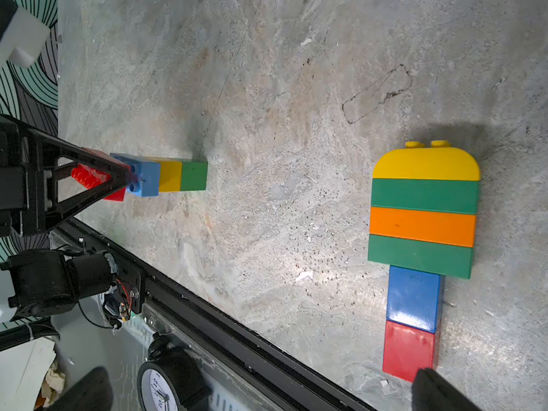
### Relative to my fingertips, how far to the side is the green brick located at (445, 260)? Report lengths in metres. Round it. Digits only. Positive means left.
-0.12

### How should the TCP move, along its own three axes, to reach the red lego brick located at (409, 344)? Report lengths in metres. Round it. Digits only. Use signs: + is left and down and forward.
(-0.11, 0.08, 0.09)

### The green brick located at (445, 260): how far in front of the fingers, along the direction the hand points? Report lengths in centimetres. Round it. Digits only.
10

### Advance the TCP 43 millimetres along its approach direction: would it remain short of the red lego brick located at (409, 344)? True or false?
true

